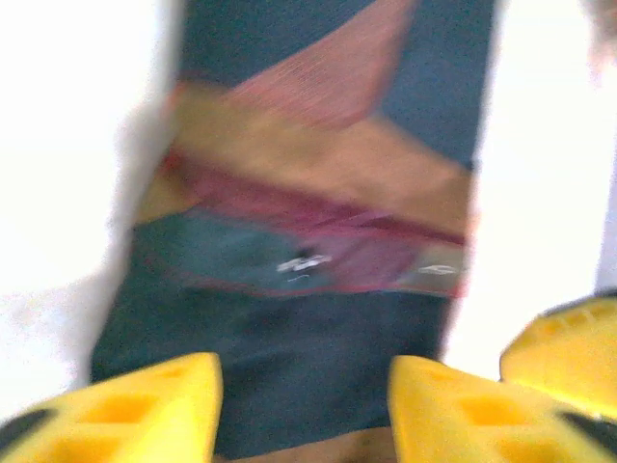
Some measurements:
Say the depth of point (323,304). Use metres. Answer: Approx. 0.168m.
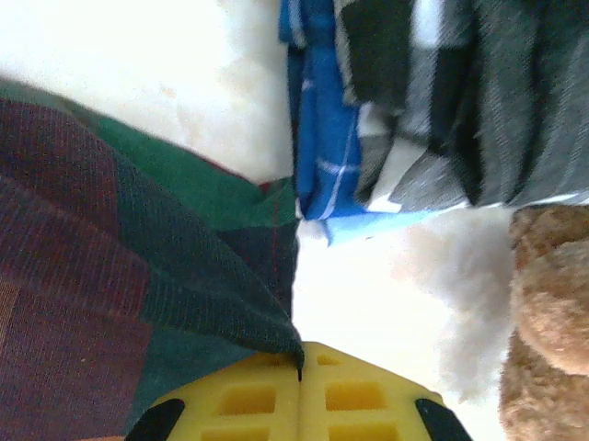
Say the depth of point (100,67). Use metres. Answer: Approx. 0.149m.
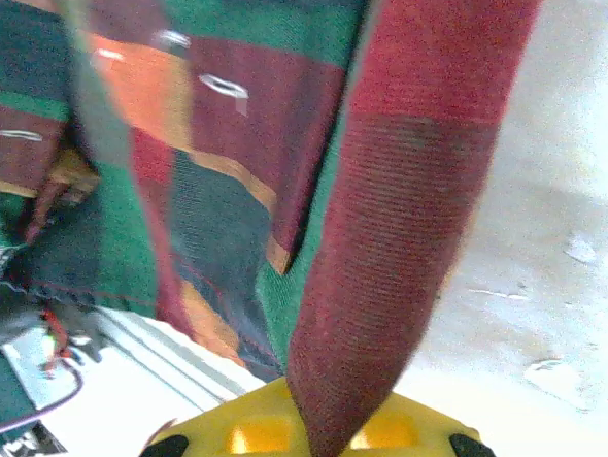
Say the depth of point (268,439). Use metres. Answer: Approx. 0.072m.
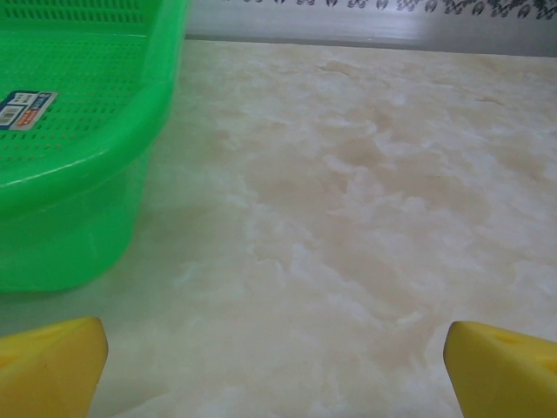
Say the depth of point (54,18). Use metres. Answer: Approx. 0.348m.
